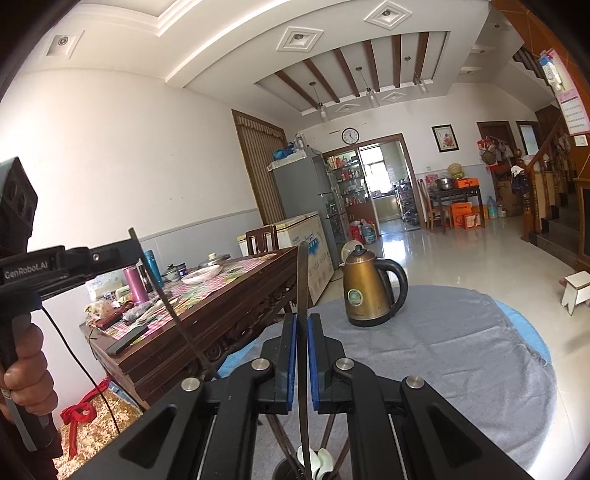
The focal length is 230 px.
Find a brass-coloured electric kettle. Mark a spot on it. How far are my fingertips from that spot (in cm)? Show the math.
Where the fingertips would meet: at (300, 322), depth ≈ 12.9 cm
Brass-coloured electric kettle: at (371, 304), depth ≈ 62.3 cm
Ahead = object depth - fingertip depth = 62.3 - 12.9 = 49.4 cm
Right of the fingertips ≈ 21.0 cm
Down from the fingertips ≈ 8.9 cm
Distance = sqrt(ahead^2 + right^2 + down^2) = sqrt(49.4^2 + 21.0^2 + 8.9^2) = 54.4 cm
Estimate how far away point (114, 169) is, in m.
1.108
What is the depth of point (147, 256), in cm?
109.8
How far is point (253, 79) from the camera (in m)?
2.068
